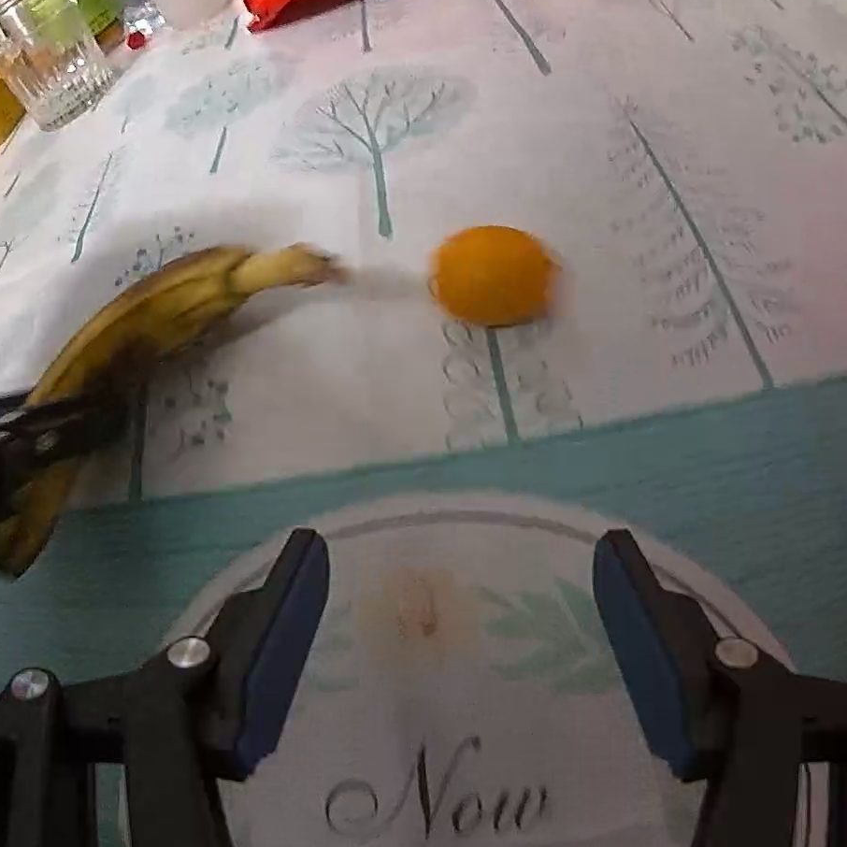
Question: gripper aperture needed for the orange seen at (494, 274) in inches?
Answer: 1.5

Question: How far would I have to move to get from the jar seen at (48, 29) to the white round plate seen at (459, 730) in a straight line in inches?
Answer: 19.3

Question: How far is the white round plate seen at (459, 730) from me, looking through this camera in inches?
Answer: 4.9

